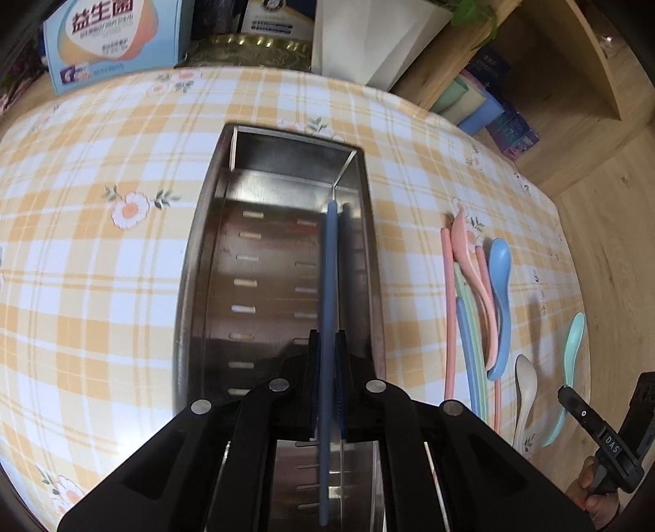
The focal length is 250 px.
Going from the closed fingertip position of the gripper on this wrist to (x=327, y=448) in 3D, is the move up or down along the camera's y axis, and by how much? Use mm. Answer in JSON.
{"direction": "down", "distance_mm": 68}

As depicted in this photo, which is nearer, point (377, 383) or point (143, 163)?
point (377, 383)

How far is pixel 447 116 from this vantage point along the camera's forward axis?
0.347 m

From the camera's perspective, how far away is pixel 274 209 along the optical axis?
0.169 metres

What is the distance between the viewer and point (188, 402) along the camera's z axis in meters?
0.083

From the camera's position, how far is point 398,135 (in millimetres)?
256

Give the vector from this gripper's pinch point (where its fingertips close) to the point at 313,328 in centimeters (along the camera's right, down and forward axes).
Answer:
(-0.7, 0.0, 2.0)

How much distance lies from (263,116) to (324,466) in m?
0.282

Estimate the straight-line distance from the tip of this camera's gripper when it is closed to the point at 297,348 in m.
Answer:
0.023

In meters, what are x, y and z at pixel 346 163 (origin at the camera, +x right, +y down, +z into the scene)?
(0.015, -0.077, 0.167)

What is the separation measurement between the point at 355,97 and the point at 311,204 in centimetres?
18.0

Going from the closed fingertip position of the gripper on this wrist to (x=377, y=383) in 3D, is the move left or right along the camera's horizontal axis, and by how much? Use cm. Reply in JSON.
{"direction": "right", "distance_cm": 1.8}

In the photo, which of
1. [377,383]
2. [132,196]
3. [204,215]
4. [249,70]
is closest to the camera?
[377,383]

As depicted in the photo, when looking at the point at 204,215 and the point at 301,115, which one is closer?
the point at 204,215

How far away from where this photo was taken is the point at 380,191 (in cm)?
21.0

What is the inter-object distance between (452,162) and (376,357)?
291 mm

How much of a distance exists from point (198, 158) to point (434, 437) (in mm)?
218

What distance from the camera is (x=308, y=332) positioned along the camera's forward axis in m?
0.148

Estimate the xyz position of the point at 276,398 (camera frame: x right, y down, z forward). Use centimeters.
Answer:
(-1.6, 4.1, 7.4)

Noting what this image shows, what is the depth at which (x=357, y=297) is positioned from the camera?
0.135 m

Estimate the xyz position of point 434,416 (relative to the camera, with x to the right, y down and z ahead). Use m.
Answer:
(0.036, 0.048, 0.067)

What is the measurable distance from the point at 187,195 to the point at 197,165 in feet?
0.098

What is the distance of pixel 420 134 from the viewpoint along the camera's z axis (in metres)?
0.268

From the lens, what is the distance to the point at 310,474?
115mm

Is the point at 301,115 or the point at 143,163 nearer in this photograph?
the point at 143,163

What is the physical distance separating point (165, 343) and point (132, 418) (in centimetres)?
5.4

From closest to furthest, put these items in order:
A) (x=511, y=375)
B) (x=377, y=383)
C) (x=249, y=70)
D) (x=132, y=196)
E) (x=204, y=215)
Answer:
1. (x=377, y=383)
2. (x=204, y=215)
3. (x=132, y=196)
4. (x=511, y=375)
5. (x=249, y=70)
